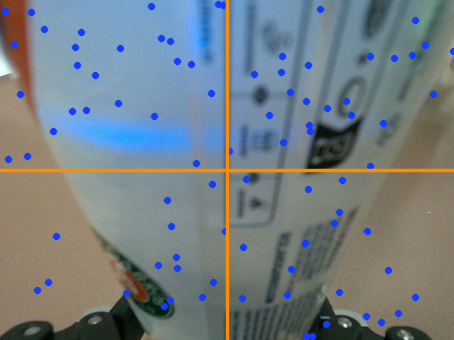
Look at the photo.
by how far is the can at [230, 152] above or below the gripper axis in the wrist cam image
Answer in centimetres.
up: 7.8 cm
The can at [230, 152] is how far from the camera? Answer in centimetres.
4.9 cm
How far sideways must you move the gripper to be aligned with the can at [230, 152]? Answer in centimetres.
right: 0.8 cm
